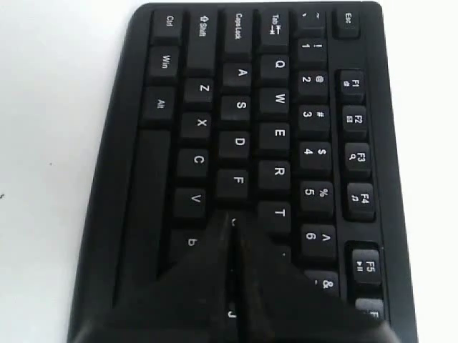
Operator: In the eye-in-hand camera, how far vertically is the keyboard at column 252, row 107 from the gripper's approach line?
Robot: up: 0.035 m
Operator: Measured only along the gripper's pointing direction, how far away from the fingertips is the keyboard?
Robot: about 0.072 m
Operator: Quick one: lateral offset from the jaws to the keyboard?
Robot: right: 0.011 m
